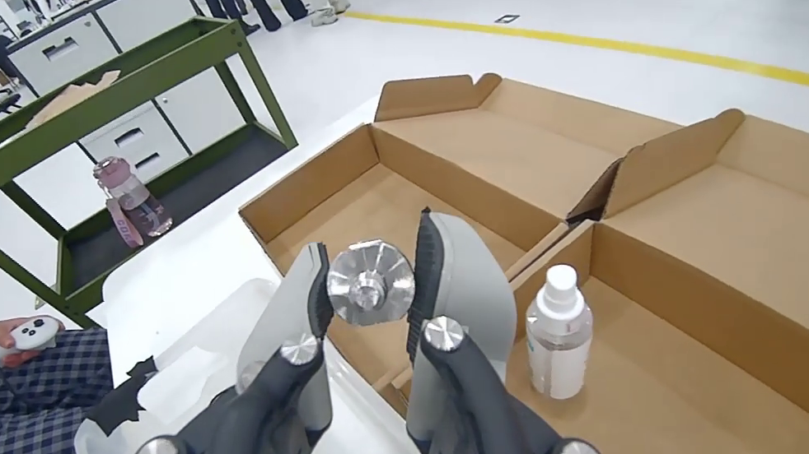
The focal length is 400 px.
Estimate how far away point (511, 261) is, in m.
0.397
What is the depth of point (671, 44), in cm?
171.6
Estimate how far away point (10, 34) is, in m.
4.250
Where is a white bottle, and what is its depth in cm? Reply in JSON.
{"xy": [558, 314], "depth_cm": 22.5}
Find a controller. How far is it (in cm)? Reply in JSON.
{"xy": [39, 332], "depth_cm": 61.3}
